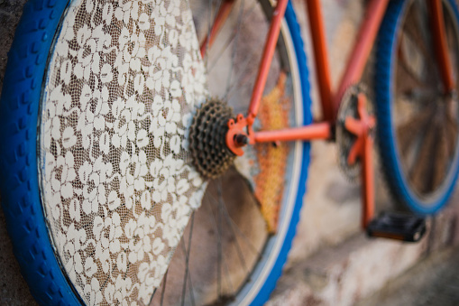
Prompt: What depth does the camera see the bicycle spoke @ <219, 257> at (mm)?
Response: From where the picture was taken, the bicycle spoke @ <219, 257> is about 1095 mm away.

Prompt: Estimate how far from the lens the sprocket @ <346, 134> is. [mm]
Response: From the viewpoint of this photo, the sprocket @ <346, 134> is 1144 mm away.

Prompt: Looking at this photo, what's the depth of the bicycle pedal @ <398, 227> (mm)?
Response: The bicycle pedal @ <398, 227> is at a depth of 1216 mm.

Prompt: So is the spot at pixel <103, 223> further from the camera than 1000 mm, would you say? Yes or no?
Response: No

